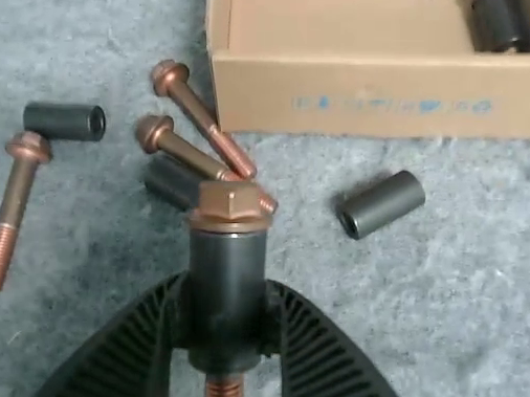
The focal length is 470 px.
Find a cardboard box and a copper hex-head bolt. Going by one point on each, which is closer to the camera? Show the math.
Cardboard box: pixel (334, 40), depth ≈ 25.1 cm
Copper hex-head bolt: pixel (28, 148), depth ≈ 22.0 cm
Compare the depths: 22.0 < 25.1
Closer to the camera: copper hex-head bolt
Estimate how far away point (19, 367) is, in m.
0.19
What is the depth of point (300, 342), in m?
0.10
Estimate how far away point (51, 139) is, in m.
0.23
